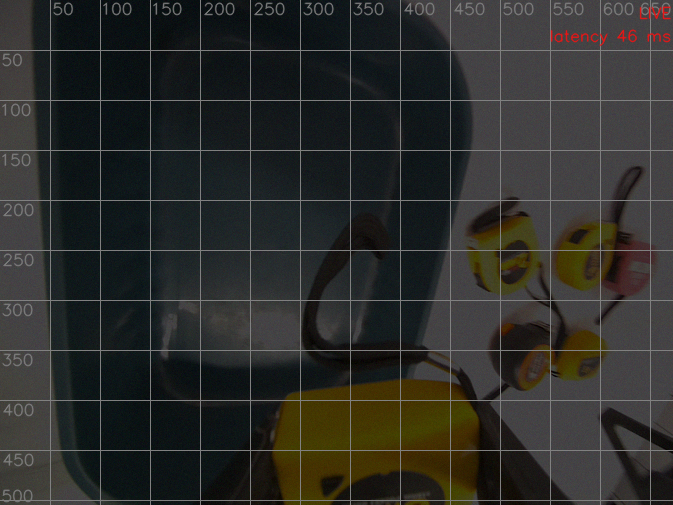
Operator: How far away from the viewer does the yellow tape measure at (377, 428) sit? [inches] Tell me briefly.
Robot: Roughly 3 in.
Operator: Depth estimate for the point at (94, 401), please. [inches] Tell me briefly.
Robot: Looks like 6 in.
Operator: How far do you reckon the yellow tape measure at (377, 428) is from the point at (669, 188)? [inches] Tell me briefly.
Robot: About 17 in, straight-line.
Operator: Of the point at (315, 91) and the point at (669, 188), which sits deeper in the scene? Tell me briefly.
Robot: The point at (669, 188), I'd say.
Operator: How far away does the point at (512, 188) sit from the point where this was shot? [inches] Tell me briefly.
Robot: About 9 in.
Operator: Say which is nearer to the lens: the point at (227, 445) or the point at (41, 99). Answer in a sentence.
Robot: That would be the point at (41, 99).
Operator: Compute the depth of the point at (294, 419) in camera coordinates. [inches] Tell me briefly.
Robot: About 3 in.
